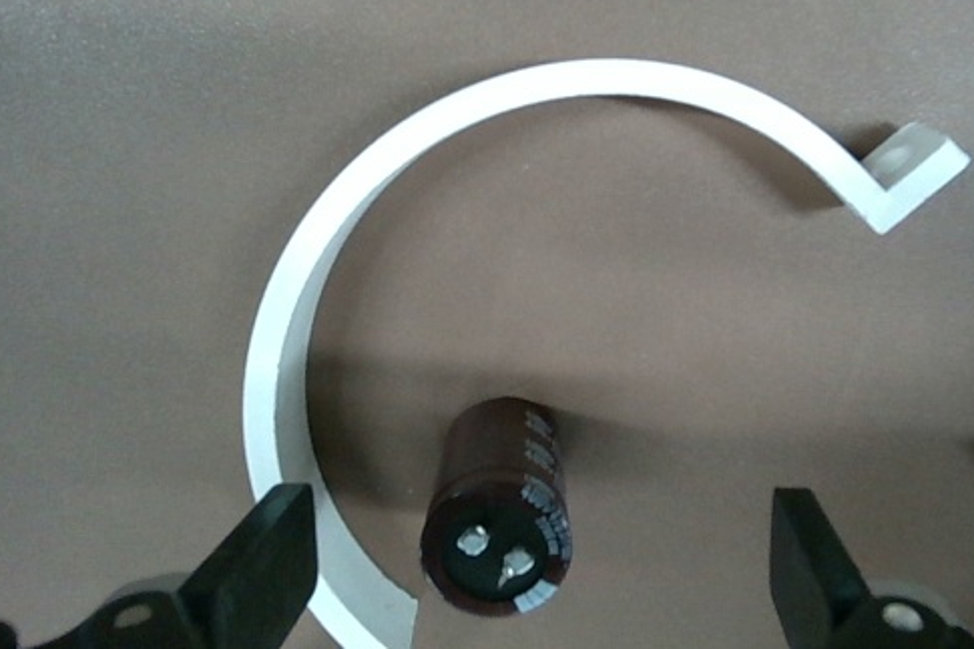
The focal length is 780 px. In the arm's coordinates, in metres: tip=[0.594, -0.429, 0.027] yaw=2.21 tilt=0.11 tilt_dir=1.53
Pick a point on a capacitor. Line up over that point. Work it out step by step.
Capacitor: pixel (495, 535)
Going straight down, the gripper lands at: (544, 536)
Error right in the image ≈ -0.010 m
Error up in the image ≈ 0.006 m
Image right, in the arm's axes = (cos(yaw), sin(yaw)) = (cos(2.21), sin(2.21)) = (-0.597, 0.803)
Image up, in the arm's axes = (-sin(yaw), cos(yaw)) = (-0.803, -0.597)
Move = error right × image right + error up × image up = -0.010 × (-0.597, 0.803) + 0.006 × (-0.803, -0.597) = (0.001, -0.012) m
Goal = tip + move = (0.594, -0.429) + (0.001, -0.012) = (0.595, -0.441) m
Distance to move = √(0.001² + (-0.012)²) = 0.012 m
Lined up before the move (within 0.02 m)? 0.012 < 0.02, so yes
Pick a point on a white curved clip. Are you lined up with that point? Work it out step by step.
White curved clip: pixel (360, 605)
Going straight down, the gripper lands at: (544, 536)
Error right in the image ≈ -0.044 m
Error up in the image ≈ -0.024 m
Image right, in the arm's axes = (cos(yaw), sin(yaw)) = (cos(2.21), sin(2.21)) = (-0.597, 0.803)
Image up, in the arm's axes = (-sin(yaw), cos(yaw)) = (-0.803, -0.597)
Move = error right × image right + error up × image up = -0.044 × (-0.597, 0.803) + (-0.024) × (-0.803, -0.597) = (0.046, -0.021) m
Goal = tip + move = (0.594, -0.429) + (0.046, -0.021) = (0.640, -0.450) m
Distance to move = √(0.046² + (-0.021)²) = 0.051 m
Lined up (within 0.02 m)? 0.051 ≥ 0.02, so no
